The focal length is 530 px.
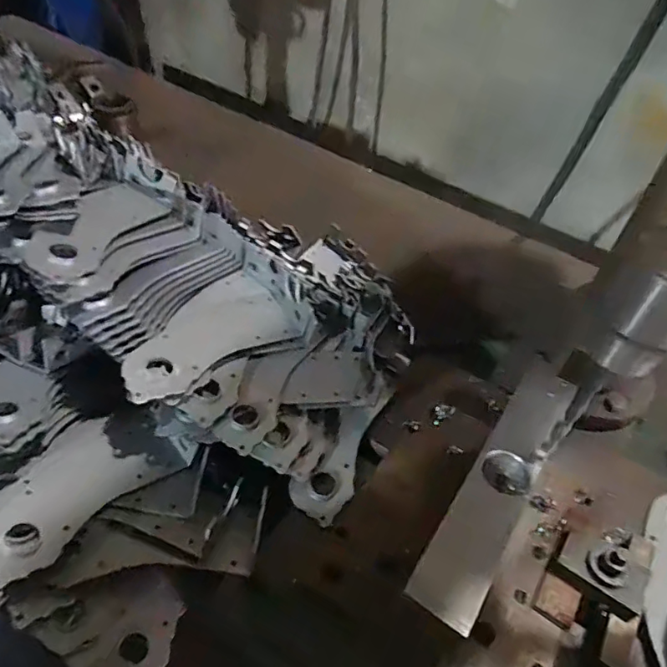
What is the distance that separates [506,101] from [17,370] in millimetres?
1174

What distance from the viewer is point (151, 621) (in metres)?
0.427

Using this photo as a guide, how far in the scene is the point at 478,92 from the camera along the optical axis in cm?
126.7

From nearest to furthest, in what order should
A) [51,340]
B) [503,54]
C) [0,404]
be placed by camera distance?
[0,404]
[51,340]
[503,54]

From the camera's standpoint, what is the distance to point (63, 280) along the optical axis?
41.2cm

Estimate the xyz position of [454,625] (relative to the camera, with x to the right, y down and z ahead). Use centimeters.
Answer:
(6.5, 15.8, 28.6)

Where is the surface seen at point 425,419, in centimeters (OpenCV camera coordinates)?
(8.6, 8.0, 49.6)

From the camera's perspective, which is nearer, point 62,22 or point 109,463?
point 109,463

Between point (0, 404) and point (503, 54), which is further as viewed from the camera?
point (503, 54)

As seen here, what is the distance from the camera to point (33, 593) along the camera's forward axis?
0.381 m

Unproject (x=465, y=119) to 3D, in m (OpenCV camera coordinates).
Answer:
(0.327, -0.529, 1.314)

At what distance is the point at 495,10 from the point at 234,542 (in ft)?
3.946

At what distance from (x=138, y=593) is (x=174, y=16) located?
5.406ft

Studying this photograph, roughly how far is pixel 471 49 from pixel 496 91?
10.9cm

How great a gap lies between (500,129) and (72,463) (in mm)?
1194

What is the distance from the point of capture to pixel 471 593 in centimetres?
29.8

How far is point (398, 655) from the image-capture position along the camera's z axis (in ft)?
1.273

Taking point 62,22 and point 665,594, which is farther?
point 62,22

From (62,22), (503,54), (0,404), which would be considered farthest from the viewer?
(62,22)

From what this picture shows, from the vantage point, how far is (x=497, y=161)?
4.298 ft

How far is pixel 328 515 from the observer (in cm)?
44.5

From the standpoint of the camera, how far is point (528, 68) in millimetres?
1170

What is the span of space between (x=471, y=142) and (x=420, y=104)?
0.530 ft
